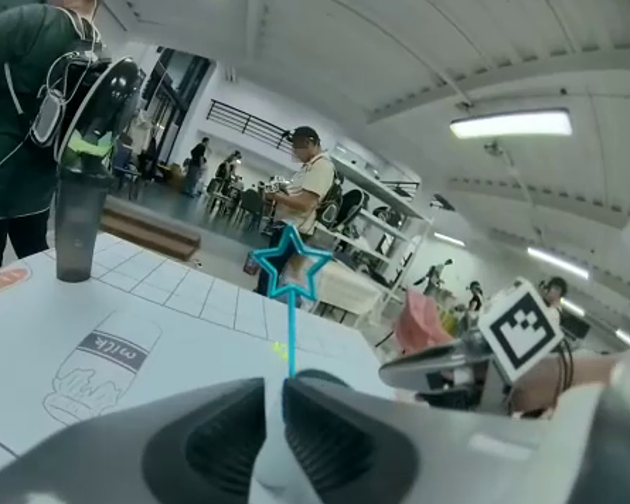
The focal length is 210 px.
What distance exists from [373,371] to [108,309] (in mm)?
543

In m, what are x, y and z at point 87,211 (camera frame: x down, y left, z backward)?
(-0.072, 0.332, -0.209)

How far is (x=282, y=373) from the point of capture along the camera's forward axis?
313 mm

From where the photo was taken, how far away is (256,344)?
0.349 metres

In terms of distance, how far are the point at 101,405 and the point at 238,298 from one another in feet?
1.205

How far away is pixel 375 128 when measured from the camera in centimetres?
316.8

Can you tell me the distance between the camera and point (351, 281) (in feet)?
5.127

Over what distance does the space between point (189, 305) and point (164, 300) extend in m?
0.047

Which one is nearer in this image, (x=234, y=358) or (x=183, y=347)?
(x=183, y=347)

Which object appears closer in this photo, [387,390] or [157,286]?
[157,286]

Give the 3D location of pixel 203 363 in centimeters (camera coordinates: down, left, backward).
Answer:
(15.5, 15.1, -24.5)

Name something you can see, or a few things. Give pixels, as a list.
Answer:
- star stick (290,282)

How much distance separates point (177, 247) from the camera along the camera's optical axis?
2179mm

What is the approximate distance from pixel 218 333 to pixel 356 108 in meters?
3.635

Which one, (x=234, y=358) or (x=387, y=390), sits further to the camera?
(x=387, y=390)

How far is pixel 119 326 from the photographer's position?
0.211m

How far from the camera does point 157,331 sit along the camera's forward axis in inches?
9.76

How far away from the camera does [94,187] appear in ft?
0.675
